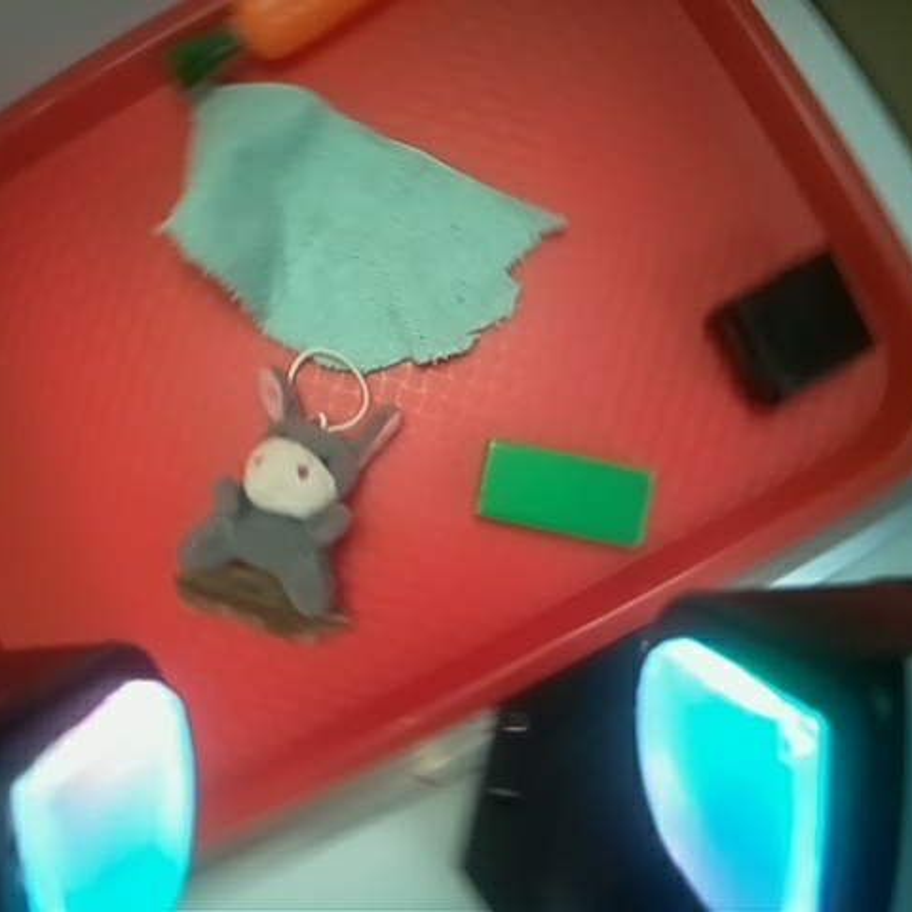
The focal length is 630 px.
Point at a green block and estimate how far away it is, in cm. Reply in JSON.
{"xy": [540, 489], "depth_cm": 22.7}
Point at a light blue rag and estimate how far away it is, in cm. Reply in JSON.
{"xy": [363, 251], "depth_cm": 24.3}
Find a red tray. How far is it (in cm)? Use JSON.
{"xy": [52, 379], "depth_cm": 25.3}
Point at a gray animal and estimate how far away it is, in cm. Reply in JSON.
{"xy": [274, 523], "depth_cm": 21.4}
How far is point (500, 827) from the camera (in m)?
0.227
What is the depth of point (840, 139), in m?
0.228
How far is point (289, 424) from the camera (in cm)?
22.9
